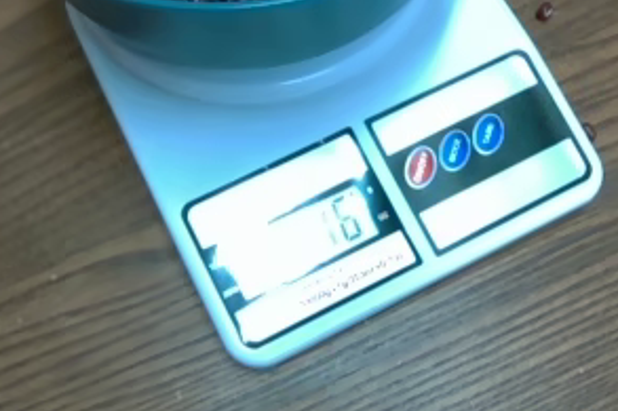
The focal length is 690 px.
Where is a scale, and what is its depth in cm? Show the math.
Location: (351, 167)
Opposite edges: (154, 195), (513, 16)
Apparent span = sqrt((513 - 154)^2 + (195 - 16)^2) = 401 px
Physical span: about 15.0 cm
Depth = focal length * physical span / apparent span = 690 * 15.0 / 401 = 25.8 cm
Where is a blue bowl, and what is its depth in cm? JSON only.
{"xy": [258, 32], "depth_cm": 18.5}
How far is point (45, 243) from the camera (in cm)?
25.7
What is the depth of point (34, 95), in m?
0.28
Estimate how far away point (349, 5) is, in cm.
18.5
